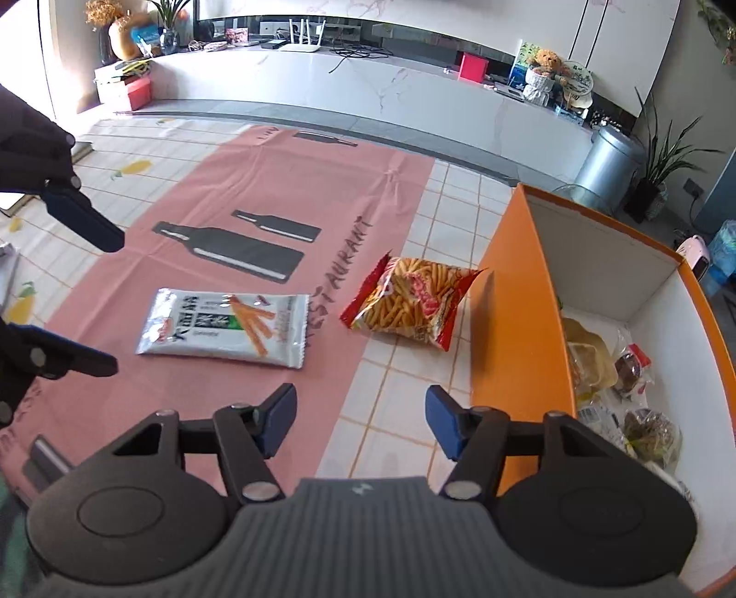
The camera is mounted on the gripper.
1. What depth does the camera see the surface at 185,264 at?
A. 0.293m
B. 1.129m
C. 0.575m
A
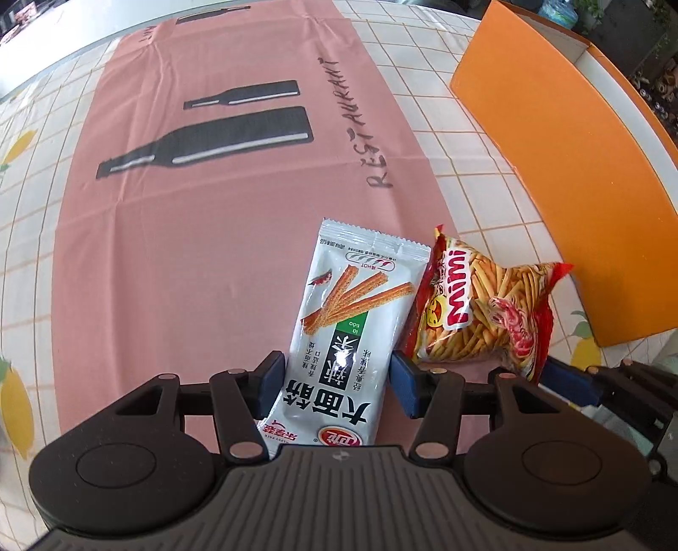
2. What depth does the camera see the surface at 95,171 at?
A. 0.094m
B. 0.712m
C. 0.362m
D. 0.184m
D
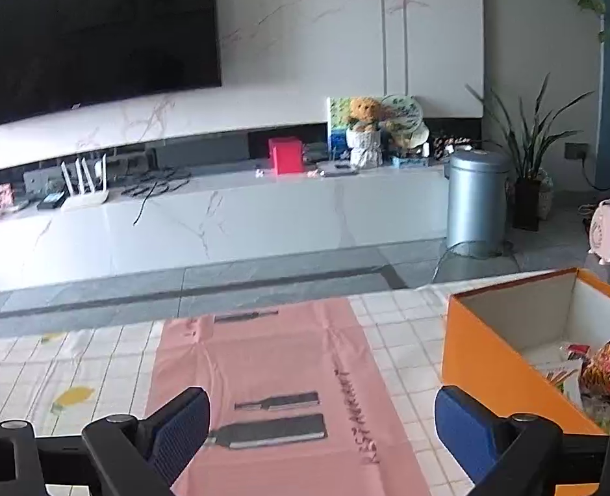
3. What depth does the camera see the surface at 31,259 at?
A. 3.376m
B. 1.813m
B
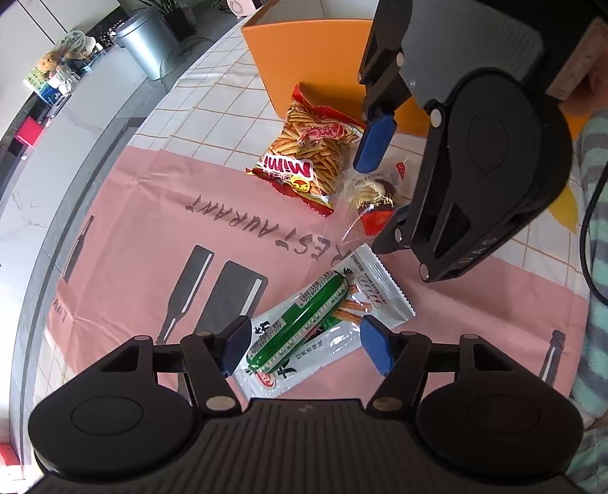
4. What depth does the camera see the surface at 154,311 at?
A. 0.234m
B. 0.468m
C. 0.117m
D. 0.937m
A
